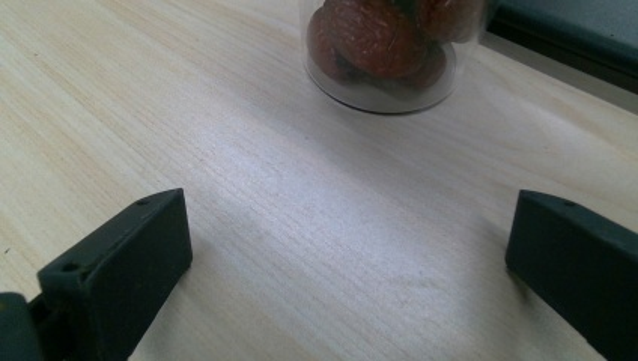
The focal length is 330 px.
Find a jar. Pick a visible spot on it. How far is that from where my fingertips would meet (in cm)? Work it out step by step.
Where the fingertips would meet: at (344, 199), depth ≈ 11.2 cm
Jar: at (388, 47), depth ≈ 9.7 cm
Ahead = object depth - fingertip depth = 9.7 - 11.2 = -1.5 cm
Right of the fingertips ≈ 1.2 cm
Down from the fingertips ≈ -4.6 cm
Distance = √(ahead² + right² + down²) = √((-1.5)² + 1.2² + (-4.6)²) = 5.0 cm
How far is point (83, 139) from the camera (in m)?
0.117
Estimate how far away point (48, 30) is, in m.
0.142
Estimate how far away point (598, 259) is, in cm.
6.1
